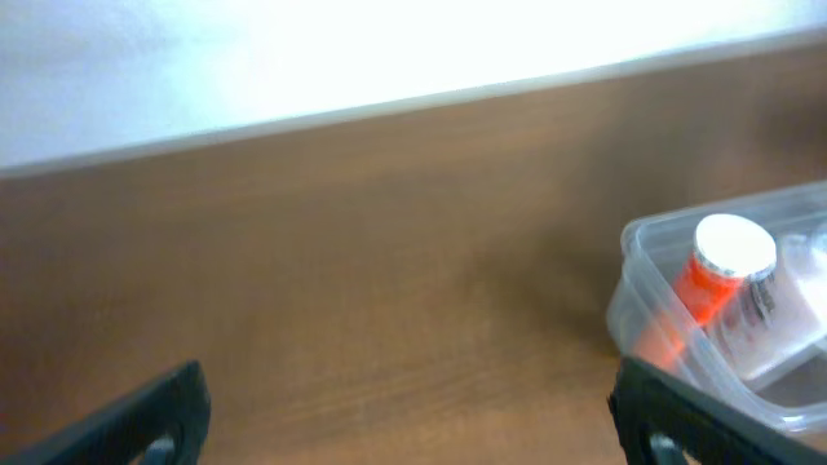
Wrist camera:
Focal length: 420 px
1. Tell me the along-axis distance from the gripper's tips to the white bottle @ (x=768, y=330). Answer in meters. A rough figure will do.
Around 0.14 meters.
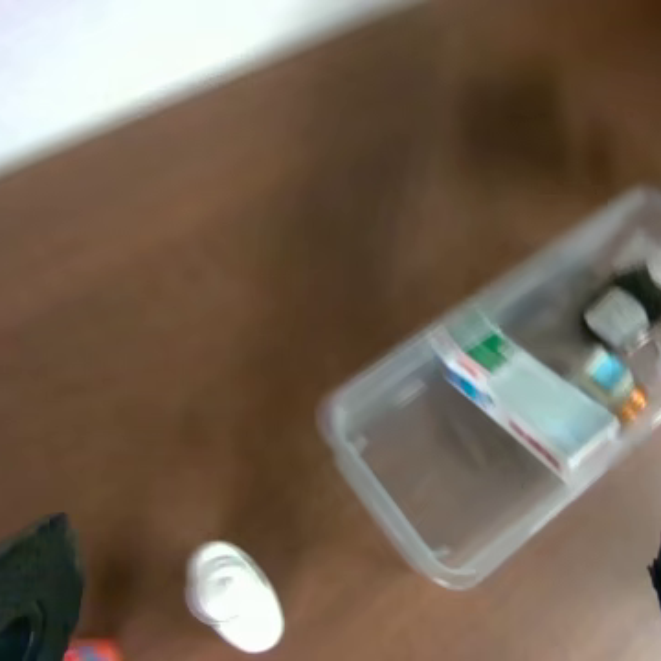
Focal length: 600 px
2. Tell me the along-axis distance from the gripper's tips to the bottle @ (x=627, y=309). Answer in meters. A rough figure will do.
Around 0.35 meters.
